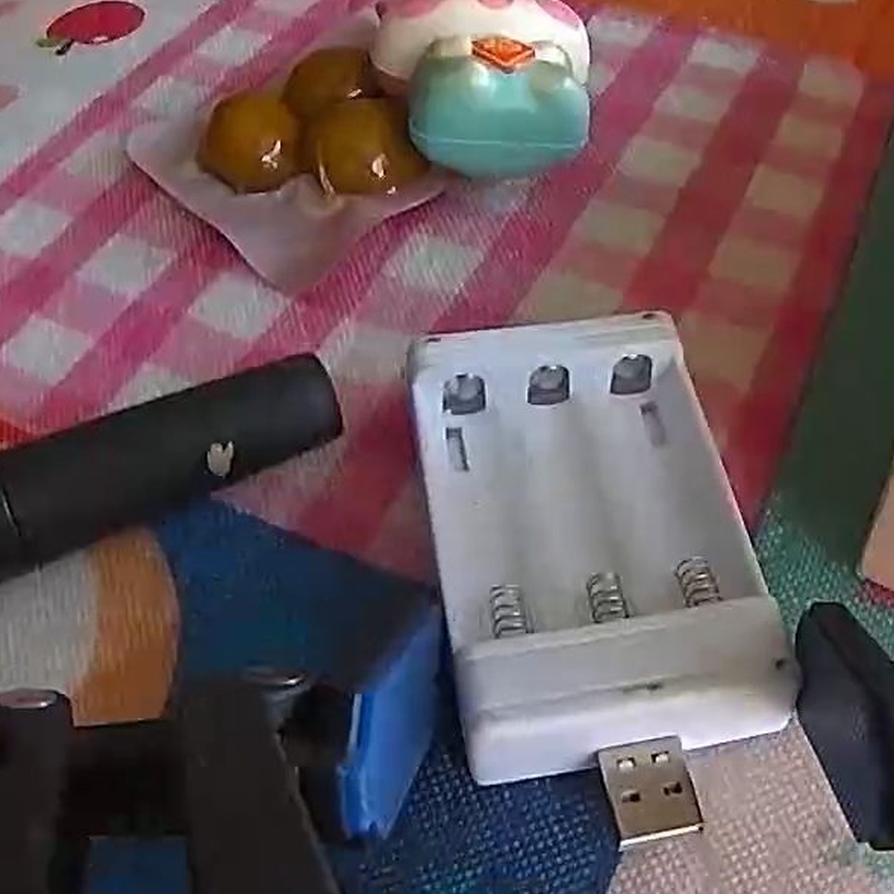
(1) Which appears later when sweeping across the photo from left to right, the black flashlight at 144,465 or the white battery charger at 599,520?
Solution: the white battery charger
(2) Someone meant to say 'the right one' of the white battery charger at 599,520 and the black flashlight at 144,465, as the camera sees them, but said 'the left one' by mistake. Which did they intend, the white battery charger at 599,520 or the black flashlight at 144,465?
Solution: the white battery charger
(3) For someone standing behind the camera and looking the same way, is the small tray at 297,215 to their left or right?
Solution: left
